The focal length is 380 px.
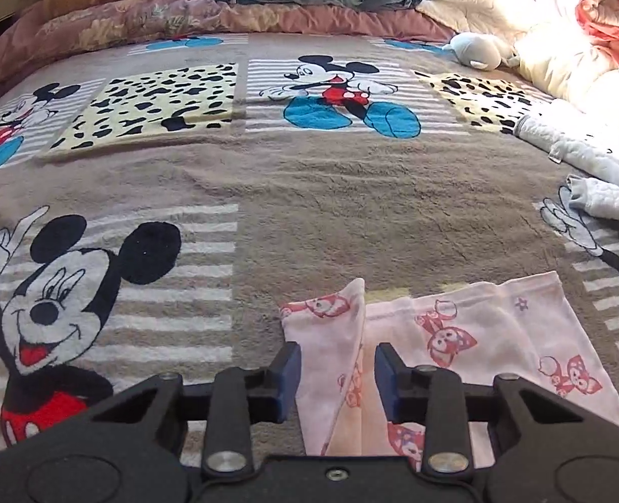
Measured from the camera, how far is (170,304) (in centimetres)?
24.3

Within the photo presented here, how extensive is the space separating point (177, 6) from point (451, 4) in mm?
784

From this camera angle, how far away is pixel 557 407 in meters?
0.068

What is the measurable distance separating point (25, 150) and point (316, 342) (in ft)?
1.677

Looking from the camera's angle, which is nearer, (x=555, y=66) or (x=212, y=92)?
(x=212, y=92)

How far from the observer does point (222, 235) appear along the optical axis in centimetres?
29.2

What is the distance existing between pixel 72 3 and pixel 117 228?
1.028 m

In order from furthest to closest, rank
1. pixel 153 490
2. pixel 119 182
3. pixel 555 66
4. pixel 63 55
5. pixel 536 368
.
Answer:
pixel 63 55 > pixel 555 66 > pixel 119 182 > pixel 536 368 > pixel 153 490

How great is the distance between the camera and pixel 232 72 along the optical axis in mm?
605

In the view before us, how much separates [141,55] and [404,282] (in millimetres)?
810

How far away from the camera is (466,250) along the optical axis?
29.6cm

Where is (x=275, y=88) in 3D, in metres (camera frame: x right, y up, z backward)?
(-0.056, 0.251, -0.542)

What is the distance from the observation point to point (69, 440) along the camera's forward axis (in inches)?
2.27

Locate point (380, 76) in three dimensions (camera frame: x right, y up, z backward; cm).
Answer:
(12.3, 31.8, -62.0)

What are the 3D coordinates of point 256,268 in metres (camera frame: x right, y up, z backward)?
(-0.038, -0.012, -0.271)

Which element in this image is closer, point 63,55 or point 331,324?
point 331,324

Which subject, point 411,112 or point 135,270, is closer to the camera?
point 135,270

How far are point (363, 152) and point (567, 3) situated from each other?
0.612m

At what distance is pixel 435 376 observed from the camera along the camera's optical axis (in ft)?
0.304

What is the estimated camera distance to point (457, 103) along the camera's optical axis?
544mm

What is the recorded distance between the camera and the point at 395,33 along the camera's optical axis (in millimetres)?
891

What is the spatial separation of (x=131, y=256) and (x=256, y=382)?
0.217 m

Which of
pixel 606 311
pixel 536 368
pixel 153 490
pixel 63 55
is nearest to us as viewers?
pixel 153 490
